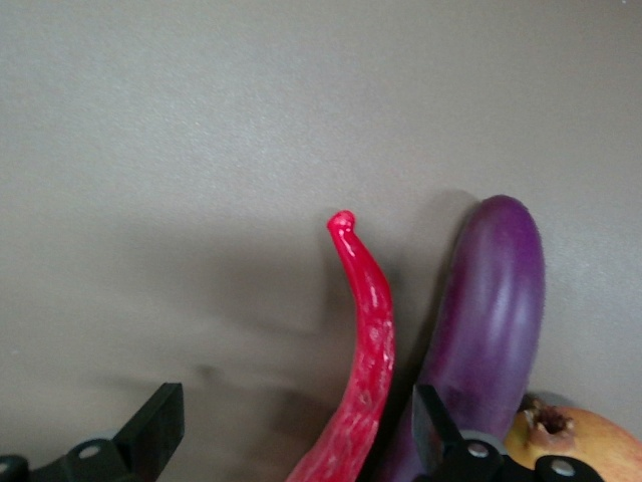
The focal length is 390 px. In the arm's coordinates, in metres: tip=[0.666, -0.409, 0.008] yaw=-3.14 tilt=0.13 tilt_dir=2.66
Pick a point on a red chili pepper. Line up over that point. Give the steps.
Red chili pepper: at (335, 459)
Where the gripper would land: (297, 376)
Gap right in the picture ≈ 0.013 m
Gap up in the picture ≈ -0.025 m
Picture right, in the arm's axes = (cos(yaw), sin(yaw)) = (cos(-3.14), sin(-3.14)) = (-1.000, -0.002)
Picture up, in the arm's axes = (-sin(yaw), cos(yaw)) = (0.002, -1.000)
Move = gap right · picture right + gap up · picture up = 0.013 · (-1.000, -0.002) + (-0.025) · (0.002, -1.000) = (-0.013, 0.025) m
Target = tip + move = (0.666, -0.409) + (-0.013, 0.025) = (0.653, -0.384) m
Distance to move = √((-0.013)² + 0.025²) = 0.028 m
Lined up already (within 0.02 m)? 0.028 ≥ 0.02, so no
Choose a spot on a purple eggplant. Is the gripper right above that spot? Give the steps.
Purple eggplant: at (479, 356)
Where the gripper would land: (297, 376)
Gap right in the picture ≈ 0.071 m
Gap up in the picture ≈ 0.018 m
Picture right, in the arm's axes = (cos(yaw), sin(yaw)) = (cos(-3.14), sin(-3.14)) = (-1.000, -0.002)
Picture up, in the arm's axes = (-sin(yaw), cos(yaw)) = (0.002, -1.000)
Move = gap right · picture right + gap up · picture up = 0.071 · (-1.000, -0.002) + 0.018 · (0.002, -1.000) = (-0.071, -0.018) m
Target = tip + move = (0.666, -0.409) + (-0.071, -0.018) = (0.595, -0.427) m
Distance to move = √((-0.071)² + (-0.018)²) = 0.073 m
Lined up (within 0.02 m)? 0.073 ≥ 0.02, so no
